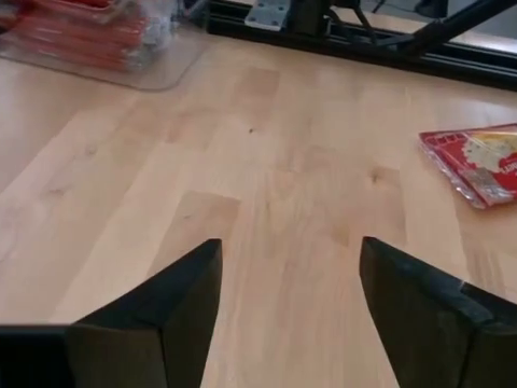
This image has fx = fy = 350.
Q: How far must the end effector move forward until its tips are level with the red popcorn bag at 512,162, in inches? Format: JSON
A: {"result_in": 9.1}
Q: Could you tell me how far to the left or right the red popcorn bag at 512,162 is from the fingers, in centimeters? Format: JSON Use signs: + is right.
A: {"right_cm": 23.2}
